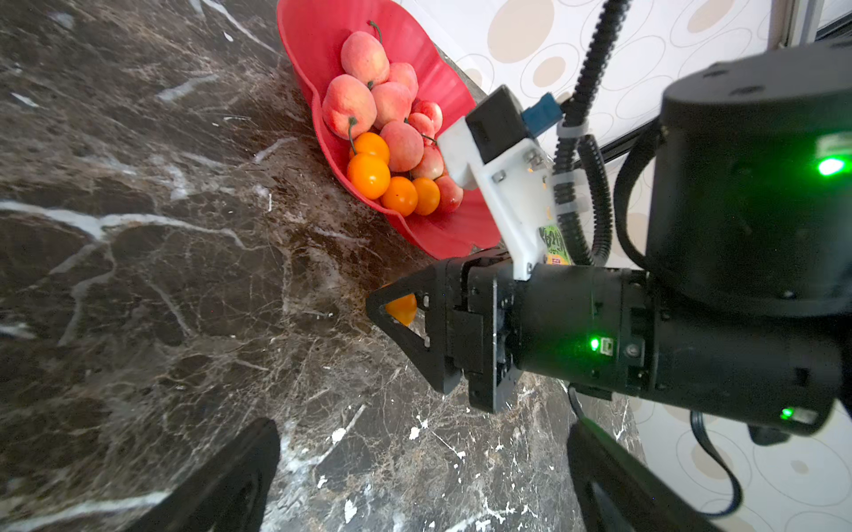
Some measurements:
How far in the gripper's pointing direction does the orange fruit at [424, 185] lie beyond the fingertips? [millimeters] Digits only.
217
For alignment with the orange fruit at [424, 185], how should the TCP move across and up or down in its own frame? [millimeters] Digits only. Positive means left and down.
(-3, -25)
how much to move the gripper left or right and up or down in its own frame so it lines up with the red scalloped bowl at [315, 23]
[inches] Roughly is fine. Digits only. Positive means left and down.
(3, -5)
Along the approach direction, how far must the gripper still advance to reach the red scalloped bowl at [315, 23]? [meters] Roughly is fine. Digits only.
0.21
